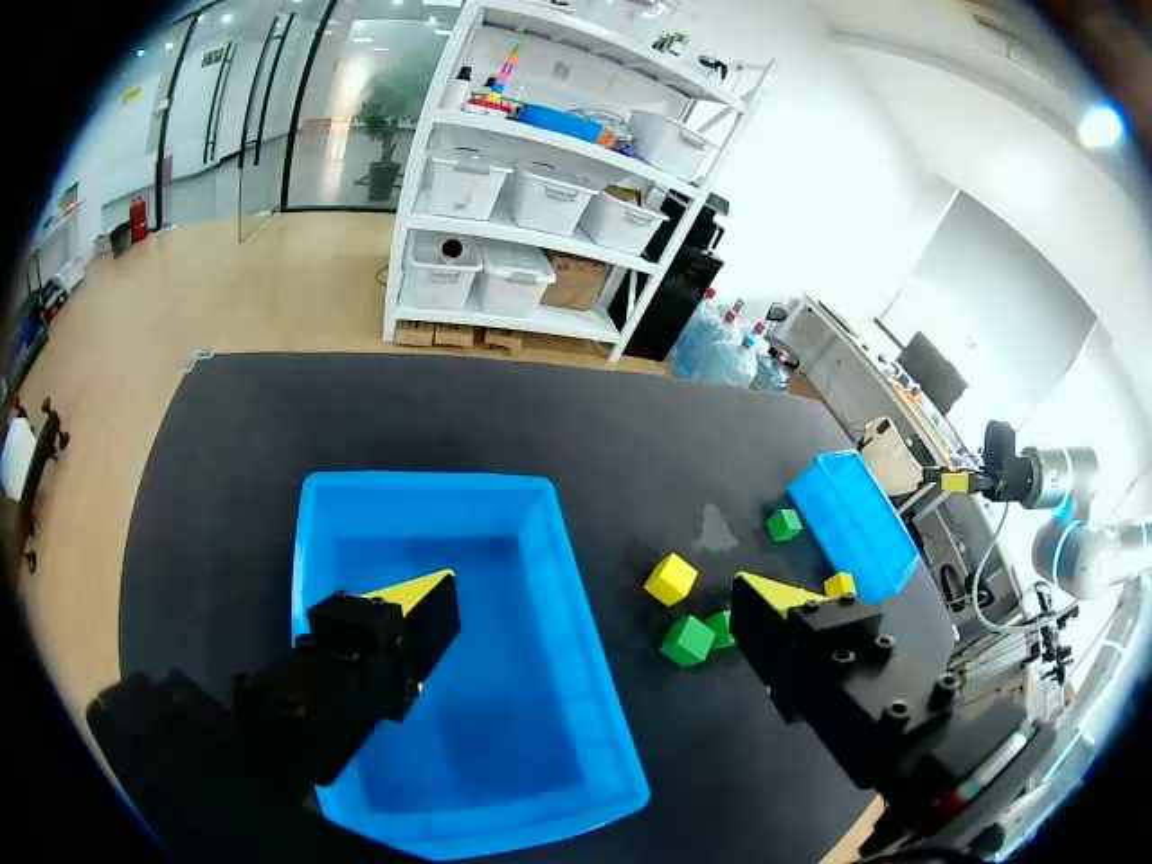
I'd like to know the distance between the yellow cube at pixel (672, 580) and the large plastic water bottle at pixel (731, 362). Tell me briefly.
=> Close to 61.8 inches.
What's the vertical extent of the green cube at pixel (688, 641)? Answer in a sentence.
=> It stands 1.1 inches high.
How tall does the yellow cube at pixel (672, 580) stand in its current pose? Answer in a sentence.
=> I'd say 1.2 inches.
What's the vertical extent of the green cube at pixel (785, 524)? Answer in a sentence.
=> It stands 1.2 inches high.
